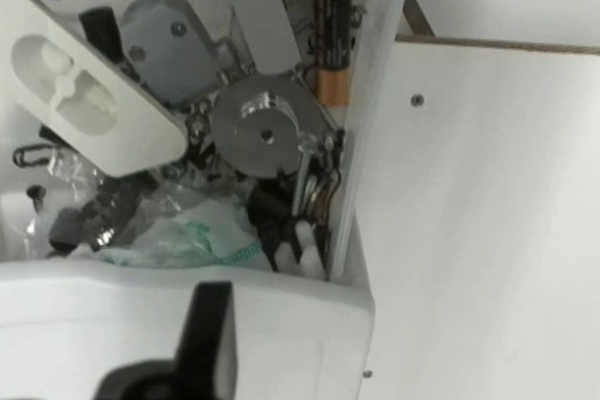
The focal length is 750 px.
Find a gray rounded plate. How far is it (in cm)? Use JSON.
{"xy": [170, 49], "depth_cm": 26.6}
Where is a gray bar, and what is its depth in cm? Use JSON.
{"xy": [257, 2], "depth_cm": 26.1}
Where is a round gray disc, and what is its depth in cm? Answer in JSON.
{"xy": [257, 133], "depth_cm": 29.2}
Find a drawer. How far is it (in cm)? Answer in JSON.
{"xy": [372, 67], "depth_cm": 26.8}
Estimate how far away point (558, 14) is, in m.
0.710
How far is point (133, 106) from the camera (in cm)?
26.6
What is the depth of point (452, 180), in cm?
46.3
